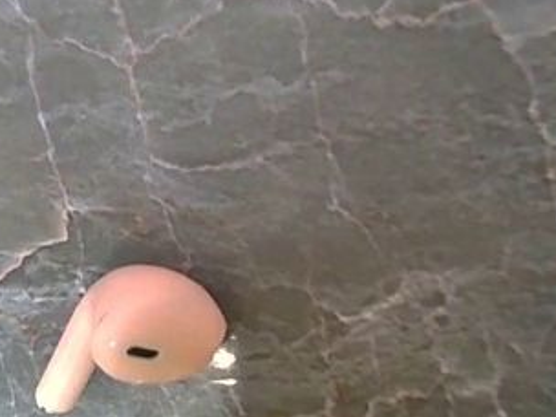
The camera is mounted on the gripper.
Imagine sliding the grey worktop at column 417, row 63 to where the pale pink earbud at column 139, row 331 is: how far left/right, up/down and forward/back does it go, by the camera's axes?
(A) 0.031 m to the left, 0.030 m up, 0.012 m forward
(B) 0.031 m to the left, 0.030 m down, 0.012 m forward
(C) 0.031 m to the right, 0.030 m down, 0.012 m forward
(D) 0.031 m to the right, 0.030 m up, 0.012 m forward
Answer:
(B)
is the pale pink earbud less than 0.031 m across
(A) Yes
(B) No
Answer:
(A)
